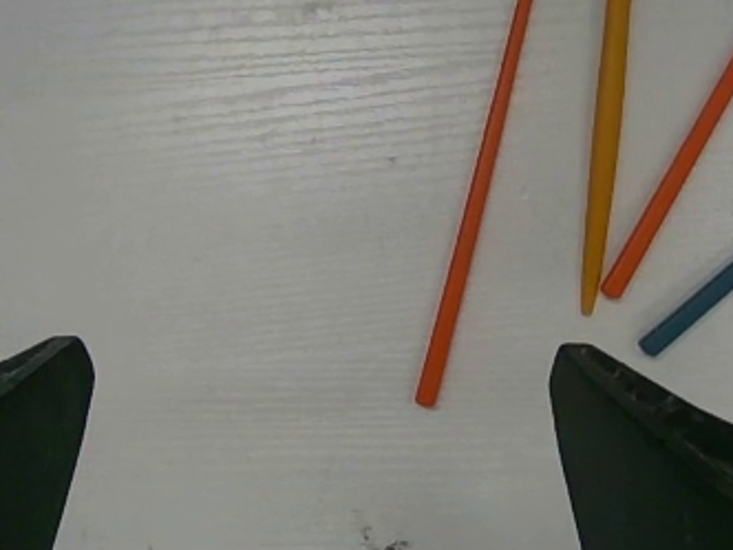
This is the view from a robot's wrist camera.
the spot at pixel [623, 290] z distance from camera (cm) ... 28.3
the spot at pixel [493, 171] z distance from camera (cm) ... 28.8
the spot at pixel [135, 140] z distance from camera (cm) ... 30.0
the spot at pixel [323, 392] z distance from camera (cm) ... 29.2
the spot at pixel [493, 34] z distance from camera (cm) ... 28.9
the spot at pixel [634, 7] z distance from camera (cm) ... 28.5
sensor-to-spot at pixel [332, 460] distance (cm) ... 29.1
